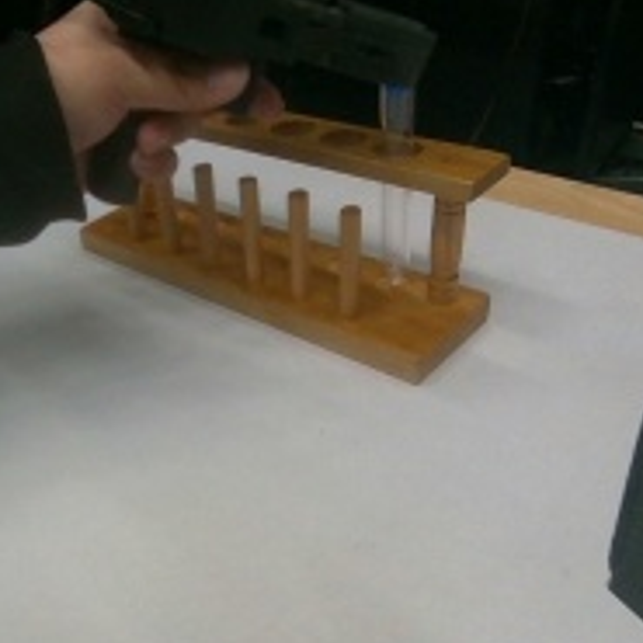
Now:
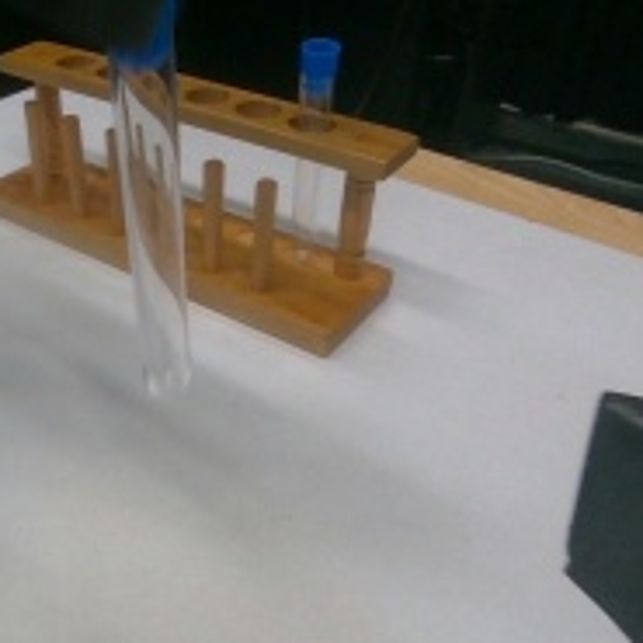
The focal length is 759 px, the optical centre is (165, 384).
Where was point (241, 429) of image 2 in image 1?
[325, 456]
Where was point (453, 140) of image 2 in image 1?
[579, 164]
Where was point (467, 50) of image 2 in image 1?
[592, 70]
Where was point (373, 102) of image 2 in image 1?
[488, 129]
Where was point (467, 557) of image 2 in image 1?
[565, 593]
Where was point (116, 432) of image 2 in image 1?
[198, 459]
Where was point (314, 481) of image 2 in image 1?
[399, 510]
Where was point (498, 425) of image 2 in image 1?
[605, 454]
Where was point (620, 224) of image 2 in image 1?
out of view
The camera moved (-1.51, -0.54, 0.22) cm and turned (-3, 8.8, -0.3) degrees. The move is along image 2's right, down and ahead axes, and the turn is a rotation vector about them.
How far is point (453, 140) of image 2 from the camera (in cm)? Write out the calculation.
In image 1: (579, 164)
Lens distortion: small
With the camera's turn undone = (579, 164) rotated by (3, -8.8, 0.3) degrees = (445, 139)
Parallax in x = 445 - 453 = -8 px, too small to triangulate
Depth by eye ~ 165.2 cm
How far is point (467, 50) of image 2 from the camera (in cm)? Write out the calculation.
In image 1: (592, 70)
Lens distortion: small
With the camera's turn undone = (592, 70) rotated by (3, -8.8, 0.3) degrees = (459, 48)
Parallax in x = 459 - 467 = -8 px, too small to triangulate
Depth by eye ~ 153.7 cm
